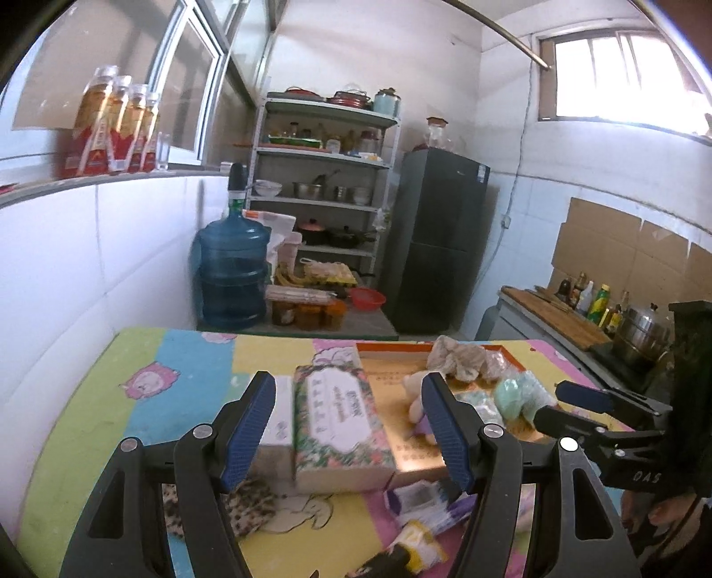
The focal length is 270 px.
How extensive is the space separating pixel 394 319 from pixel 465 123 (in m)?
2.02

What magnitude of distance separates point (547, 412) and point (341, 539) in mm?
193

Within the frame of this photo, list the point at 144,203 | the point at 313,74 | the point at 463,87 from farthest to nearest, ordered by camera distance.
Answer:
the point at 463,87 > the point at 313,74 > the point at 144,203

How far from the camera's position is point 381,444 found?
22.0 cm

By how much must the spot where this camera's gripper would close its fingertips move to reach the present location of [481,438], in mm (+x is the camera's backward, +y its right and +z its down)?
(58, 41, 7)

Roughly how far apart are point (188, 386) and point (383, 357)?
295mm

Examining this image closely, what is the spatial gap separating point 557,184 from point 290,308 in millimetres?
1831

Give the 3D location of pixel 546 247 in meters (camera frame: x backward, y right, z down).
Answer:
(-1.480, 1.313, -0.385)

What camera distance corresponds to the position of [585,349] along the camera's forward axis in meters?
0.75

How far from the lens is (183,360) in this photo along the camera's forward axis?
13.64 inches

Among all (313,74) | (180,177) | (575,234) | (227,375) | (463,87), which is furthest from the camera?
(463,87)

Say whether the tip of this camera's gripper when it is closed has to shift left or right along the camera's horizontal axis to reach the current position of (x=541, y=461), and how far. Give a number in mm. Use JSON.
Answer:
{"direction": "right", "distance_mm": 60}

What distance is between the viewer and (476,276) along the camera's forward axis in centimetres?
221.0

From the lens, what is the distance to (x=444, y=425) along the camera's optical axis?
87 millimetres

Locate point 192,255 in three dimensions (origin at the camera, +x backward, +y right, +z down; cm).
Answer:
(-81.4, -54.1, -16.7)

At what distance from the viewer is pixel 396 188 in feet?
7.15

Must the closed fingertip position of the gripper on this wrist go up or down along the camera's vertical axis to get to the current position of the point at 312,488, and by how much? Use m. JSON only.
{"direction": "down", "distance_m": 0.130}

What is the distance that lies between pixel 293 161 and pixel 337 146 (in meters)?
0.36

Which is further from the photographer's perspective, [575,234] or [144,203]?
[575,234]

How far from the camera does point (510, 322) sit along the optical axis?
1.21 m

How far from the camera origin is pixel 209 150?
0.94m

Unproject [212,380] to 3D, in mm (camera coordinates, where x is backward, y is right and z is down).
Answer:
(-326, -185, 102)

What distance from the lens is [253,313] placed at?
1.01 m

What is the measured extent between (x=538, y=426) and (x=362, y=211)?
226.4 cm

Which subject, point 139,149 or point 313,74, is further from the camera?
point 313,74

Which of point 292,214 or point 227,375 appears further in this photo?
point 292,214

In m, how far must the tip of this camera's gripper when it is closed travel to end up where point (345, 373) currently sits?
0.18
